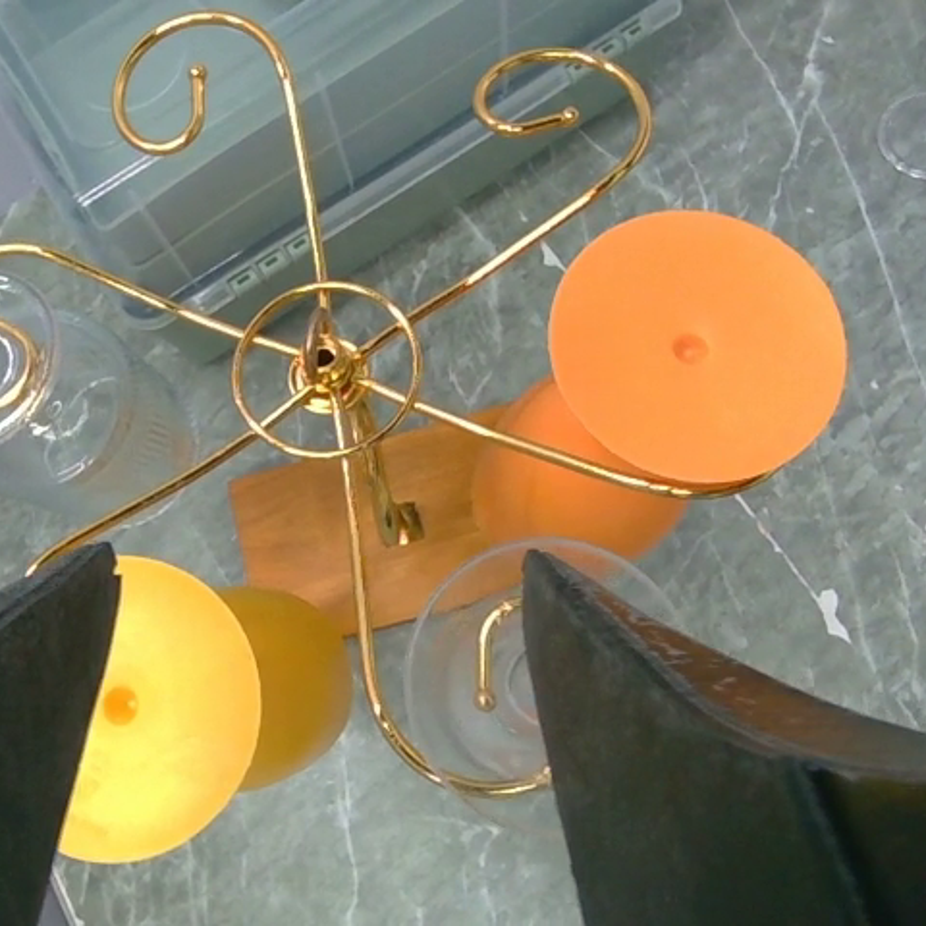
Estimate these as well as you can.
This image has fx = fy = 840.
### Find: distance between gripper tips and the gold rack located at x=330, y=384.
11 cm in a straight line.

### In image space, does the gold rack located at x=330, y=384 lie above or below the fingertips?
In the 2D image, the gold rack located at x=330, y=384 is above the fingertips.

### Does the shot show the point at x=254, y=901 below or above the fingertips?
In the shot, the point at x=254, y=901 is below the fingertips.

